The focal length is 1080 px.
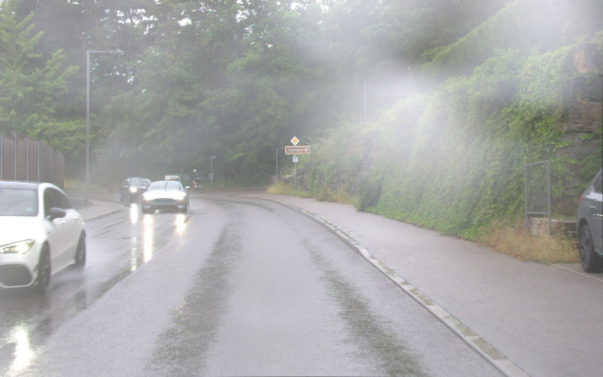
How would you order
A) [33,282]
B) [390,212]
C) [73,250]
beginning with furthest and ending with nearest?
[390,212] > [73,250] > [33,282]

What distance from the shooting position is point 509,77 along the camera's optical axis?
21.5 m

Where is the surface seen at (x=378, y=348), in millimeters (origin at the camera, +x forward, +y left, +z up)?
(9401, -689, -1423)

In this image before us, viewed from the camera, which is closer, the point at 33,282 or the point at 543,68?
the point at 33,282

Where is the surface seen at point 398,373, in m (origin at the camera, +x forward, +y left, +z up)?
(8.29, -0.76, -1.45)

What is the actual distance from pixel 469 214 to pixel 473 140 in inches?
121

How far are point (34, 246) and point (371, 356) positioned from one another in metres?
6.31

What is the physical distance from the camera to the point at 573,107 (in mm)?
18738

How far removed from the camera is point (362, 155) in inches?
1787

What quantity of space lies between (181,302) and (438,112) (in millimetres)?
15736

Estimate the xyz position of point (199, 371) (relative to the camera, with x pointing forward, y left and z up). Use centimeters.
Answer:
(832, 77, -143)

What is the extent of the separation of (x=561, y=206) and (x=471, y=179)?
6.85 m

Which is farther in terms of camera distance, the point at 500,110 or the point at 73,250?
the point at 500,110

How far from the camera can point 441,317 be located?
11413 millimetres

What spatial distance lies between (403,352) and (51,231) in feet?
21.4

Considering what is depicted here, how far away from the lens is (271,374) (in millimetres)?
8197

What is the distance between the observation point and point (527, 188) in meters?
19.6

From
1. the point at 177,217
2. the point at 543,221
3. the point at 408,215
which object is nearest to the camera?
the point at 543,221

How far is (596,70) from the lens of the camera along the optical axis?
61.7 ft

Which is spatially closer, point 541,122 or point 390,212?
point 541,122

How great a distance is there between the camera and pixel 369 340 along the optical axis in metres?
9.72

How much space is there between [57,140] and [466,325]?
140 feet

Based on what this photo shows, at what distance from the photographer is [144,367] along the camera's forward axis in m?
8.47
